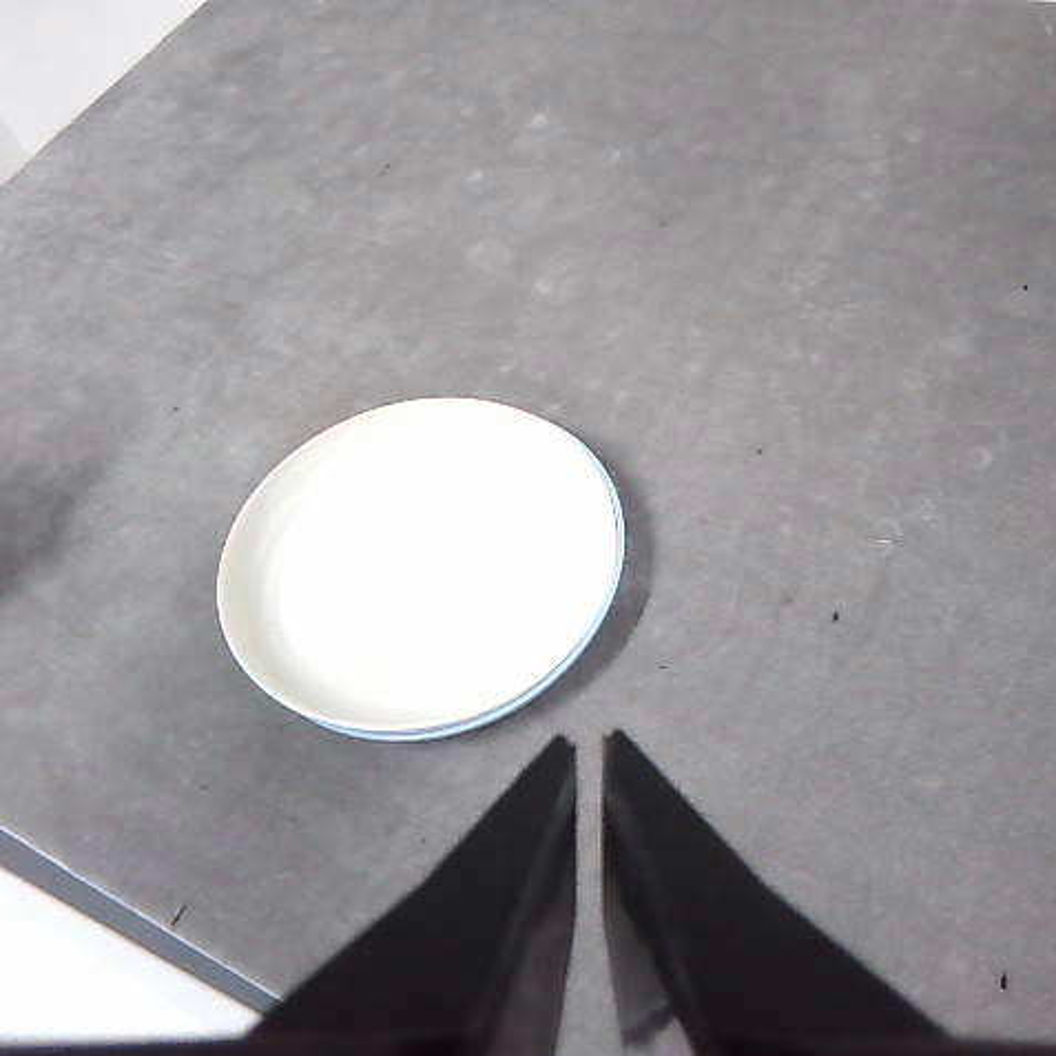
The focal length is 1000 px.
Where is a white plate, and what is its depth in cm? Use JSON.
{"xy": [421, 565], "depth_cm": 51.9}
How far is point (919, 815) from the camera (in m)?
0.414
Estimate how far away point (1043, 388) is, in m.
0.522
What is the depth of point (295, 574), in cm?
53.1
